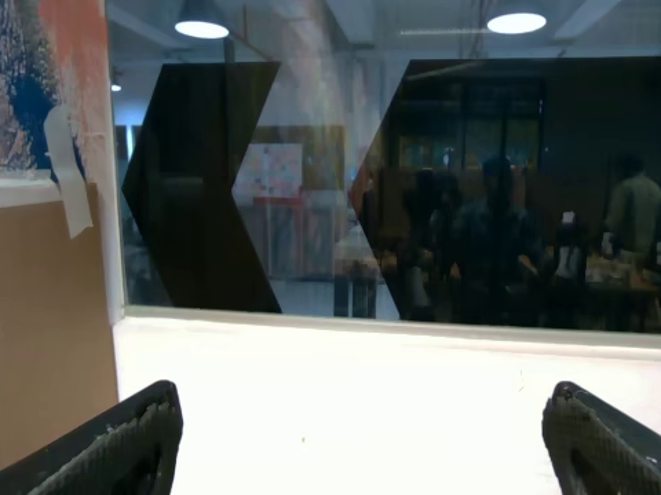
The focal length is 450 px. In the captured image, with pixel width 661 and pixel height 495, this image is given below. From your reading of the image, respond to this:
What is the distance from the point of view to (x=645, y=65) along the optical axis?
24.41 inches

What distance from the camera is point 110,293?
0.803 metres

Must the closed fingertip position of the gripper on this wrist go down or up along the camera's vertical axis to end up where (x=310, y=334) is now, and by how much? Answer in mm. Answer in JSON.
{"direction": "down", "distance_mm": 111}

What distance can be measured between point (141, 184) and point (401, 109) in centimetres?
47.4

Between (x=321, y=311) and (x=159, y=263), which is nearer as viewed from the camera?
(x=321, y=311)

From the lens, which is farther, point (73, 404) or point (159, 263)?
point (159, 263)

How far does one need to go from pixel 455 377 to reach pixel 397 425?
0.129m

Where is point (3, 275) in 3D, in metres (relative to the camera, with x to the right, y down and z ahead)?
(-0.428, 0.037, 0.611)

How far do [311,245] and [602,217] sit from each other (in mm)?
464

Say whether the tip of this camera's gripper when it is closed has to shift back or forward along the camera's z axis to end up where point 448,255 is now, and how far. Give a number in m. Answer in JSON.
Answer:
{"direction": "forward", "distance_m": 0.624}

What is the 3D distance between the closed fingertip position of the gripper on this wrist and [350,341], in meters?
0.648

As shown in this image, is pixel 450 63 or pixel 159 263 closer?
pixel 450 63

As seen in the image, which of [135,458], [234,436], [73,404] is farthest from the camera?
[234,436]

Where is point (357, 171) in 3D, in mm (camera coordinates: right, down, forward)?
(45, -125, 731)

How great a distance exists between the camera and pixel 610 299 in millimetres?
675

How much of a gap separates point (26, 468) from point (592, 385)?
77.2 cm

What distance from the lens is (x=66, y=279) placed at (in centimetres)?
71.0

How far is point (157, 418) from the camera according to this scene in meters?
0.092

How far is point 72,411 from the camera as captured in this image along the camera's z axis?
0.727m

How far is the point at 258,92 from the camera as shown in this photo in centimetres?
74.6

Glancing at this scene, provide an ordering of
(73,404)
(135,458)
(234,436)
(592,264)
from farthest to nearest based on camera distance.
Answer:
(234,436)
(73,404)
(592,264)
(135,458)

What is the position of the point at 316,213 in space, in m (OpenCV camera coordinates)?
(-0.023, -0.056, 0.755)

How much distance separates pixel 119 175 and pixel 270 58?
339 mm

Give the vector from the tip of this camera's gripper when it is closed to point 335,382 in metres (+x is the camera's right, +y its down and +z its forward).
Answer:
(0.004, 0.193, 0.653)

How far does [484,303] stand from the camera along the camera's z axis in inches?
28.26

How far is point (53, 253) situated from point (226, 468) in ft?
1.535

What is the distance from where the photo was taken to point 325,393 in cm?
75.4
